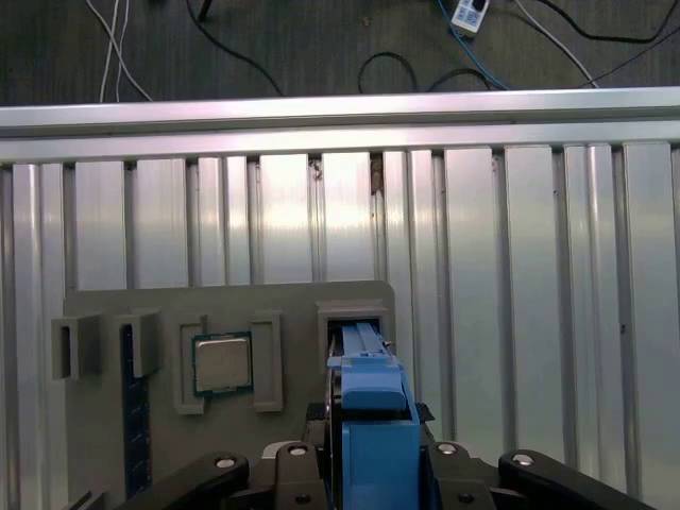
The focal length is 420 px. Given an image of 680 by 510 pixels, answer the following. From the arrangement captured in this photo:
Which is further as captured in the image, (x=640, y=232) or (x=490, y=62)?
(x=490, y=62)

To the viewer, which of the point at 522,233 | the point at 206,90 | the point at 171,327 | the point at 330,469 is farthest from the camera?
the point at 206,90

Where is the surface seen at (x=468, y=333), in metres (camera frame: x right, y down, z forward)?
(0.085, 0.048, 0.273)

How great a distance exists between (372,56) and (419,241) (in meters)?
1.005

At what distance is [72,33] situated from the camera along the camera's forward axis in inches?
44.36

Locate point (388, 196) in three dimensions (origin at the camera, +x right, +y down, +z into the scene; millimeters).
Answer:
(33, -42, 275)

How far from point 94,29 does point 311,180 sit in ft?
3.953

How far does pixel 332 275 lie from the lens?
0.273 meters

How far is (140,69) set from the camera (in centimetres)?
112.2

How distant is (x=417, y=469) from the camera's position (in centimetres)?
11.8

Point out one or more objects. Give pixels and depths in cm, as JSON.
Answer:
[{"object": "processor chip", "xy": [221, 363], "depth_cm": 25.3}]

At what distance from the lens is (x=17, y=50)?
3.703 feet

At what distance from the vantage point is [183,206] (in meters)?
0.273

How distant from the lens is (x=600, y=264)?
0.904 feet

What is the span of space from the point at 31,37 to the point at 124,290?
127.1cm

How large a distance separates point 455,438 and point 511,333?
77 mm

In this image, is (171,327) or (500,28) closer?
(171,327)

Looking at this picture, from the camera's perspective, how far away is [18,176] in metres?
0.271
